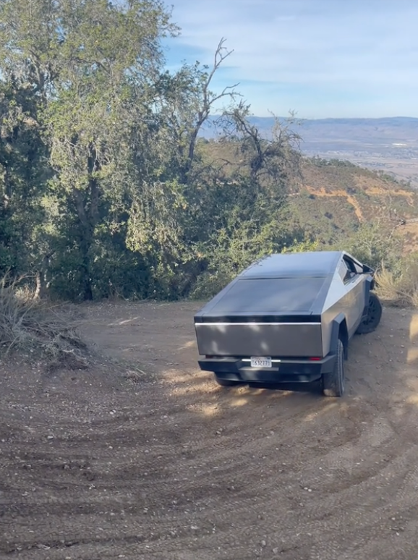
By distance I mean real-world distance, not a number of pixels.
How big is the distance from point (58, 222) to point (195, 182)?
5.68 meters

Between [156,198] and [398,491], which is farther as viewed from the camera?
[156,198]

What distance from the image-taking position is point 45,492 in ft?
14.6

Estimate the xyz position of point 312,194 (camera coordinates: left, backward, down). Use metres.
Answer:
(-9.53, -54.53, -7.92)

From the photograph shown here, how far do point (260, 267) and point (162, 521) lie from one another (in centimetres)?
441

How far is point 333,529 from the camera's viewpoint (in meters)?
4.16

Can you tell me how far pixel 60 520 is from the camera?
4.11m

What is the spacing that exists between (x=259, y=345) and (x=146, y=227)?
37.1 ft

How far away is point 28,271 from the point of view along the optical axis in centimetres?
1259

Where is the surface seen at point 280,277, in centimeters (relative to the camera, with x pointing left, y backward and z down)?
(-88, -729, -3)

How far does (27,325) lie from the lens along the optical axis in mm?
7461

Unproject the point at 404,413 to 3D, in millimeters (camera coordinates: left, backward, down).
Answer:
(-2087, -6293, 1423)

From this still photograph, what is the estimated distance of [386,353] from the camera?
27.4ft

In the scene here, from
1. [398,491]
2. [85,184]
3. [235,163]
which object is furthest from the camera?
[235,163]

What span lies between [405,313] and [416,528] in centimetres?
686

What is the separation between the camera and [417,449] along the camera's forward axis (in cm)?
545

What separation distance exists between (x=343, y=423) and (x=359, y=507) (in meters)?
1.60

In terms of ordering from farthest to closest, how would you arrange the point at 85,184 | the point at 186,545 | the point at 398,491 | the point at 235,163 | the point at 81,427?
the point at 235,163, the point at 85,184, the point at 81,427, the point at 398,491, the point at 186,545

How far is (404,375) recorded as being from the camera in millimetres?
7441

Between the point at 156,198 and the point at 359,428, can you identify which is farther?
the point at 156,198

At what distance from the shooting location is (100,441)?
5.44 m

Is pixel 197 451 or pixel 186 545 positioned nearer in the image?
pixel 186 545

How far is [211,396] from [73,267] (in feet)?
35.7
